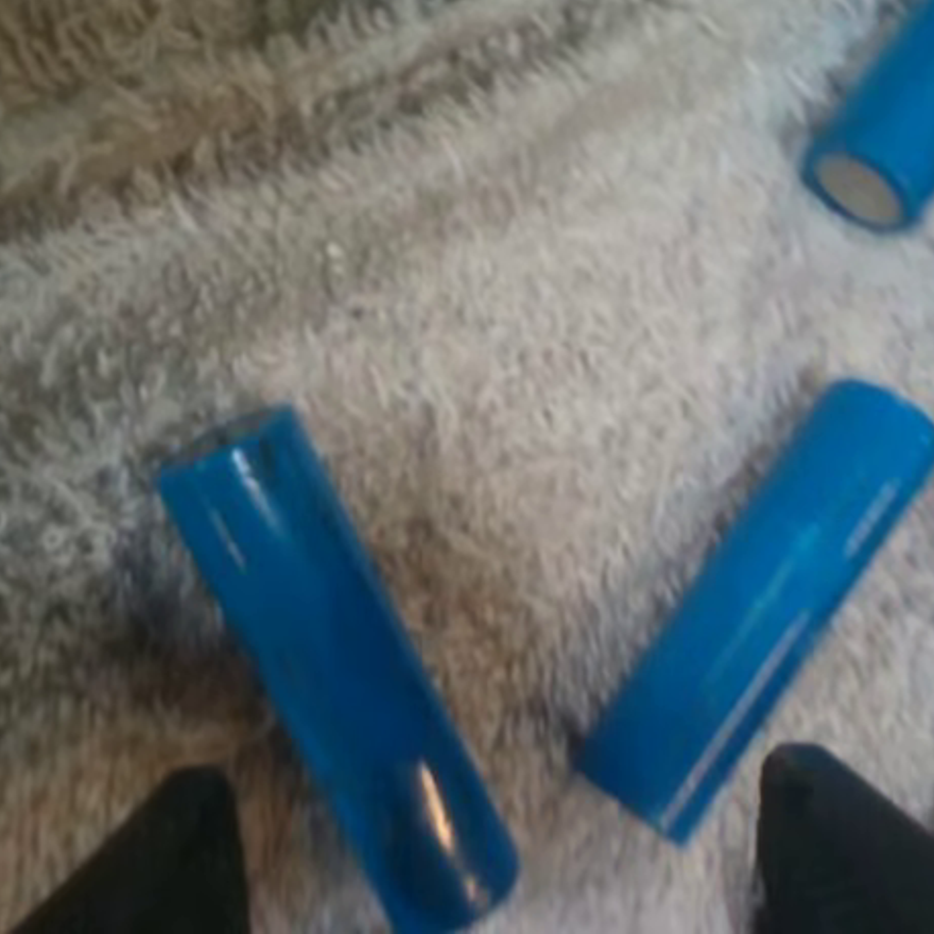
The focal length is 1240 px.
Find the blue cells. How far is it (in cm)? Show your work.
Position in the image: (331, 661)
Opposite edges: (278, 715), (410, 647)
Size in the image = √((410 - 278)² + (715 - 647)²) = 148 px
True size ≈ 1.7 cm
Depth = focal length × true size / size in the image = 1240 × 1.7 / 148 = 14.2 cm
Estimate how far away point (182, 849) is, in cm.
9.1
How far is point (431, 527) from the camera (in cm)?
15.9
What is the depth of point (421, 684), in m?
0.146
